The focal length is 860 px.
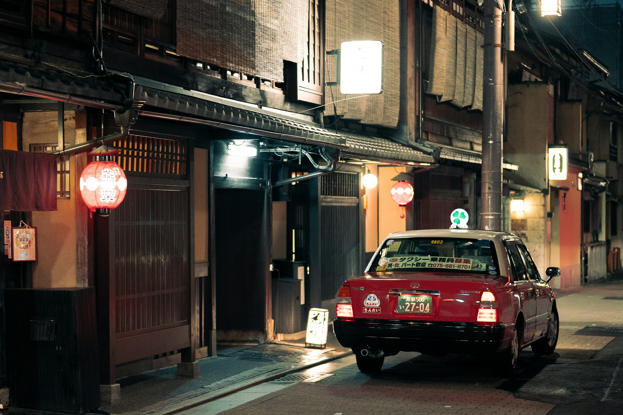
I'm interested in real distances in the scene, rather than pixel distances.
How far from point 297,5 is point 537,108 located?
1840 cm

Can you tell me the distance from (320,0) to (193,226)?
6.91 metres

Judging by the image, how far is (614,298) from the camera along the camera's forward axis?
27.8m

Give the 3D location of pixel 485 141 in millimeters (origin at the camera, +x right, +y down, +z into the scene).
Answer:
(3547, -1344, 17652)

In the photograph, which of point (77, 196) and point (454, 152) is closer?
point (77, 196)

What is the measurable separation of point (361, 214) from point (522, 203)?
12.2 meters

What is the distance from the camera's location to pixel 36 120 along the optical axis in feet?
33.5

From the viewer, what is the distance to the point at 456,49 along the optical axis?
79.8ft

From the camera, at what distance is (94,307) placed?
31.7 ft

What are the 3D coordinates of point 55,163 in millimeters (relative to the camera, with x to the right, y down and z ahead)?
(-2931, -506, 9755)

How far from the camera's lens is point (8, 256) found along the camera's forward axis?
987cm

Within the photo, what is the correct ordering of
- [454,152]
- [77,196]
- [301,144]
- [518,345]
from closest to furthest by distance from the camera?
[77,196] < [518,345] < [301,144] < [454,152]

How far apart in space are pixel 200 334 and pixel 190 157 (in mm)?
2827

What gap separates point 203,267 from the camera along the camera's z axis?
43.3 ft

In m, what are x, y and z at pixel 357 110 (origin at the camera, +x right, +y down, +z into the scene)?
(0.99, -2.09, 18.53)

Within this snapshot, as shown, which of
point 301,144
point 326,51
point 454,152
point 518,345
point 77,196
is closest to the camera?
point 77,196

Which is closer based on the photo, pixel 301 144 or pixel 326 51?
pixel 301 144

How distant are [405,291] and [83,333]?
4.09 metres

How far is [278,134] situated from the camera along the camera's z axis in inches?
496

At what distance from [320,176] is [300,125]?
1868 mm

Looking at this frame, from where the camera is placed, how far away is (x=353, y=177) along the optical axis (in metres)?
19.0

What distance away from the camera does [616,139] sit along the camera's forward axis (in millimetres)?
44725
